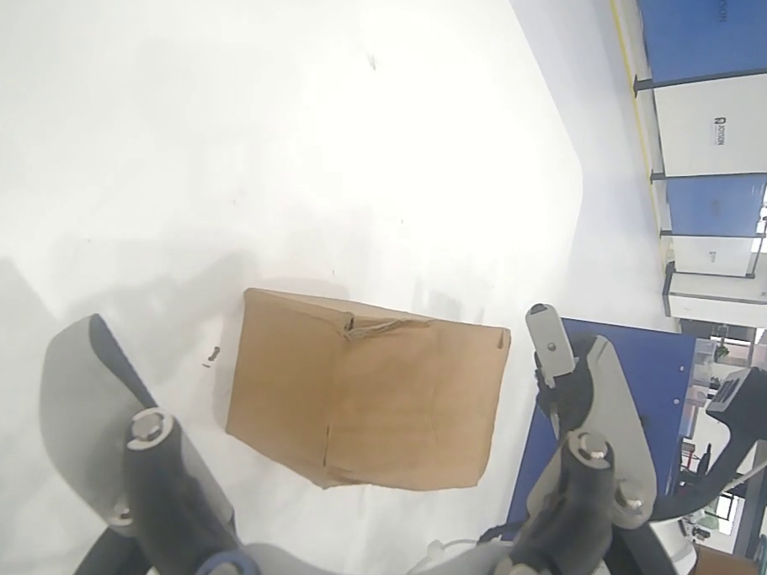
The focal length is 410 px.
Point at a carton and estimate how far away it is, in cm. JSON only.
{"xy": [362, 406], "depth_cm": 16.4}
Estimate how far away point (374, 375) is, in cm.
16.4
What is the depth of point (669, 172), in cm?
416.0
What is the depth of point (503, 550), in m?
0.067
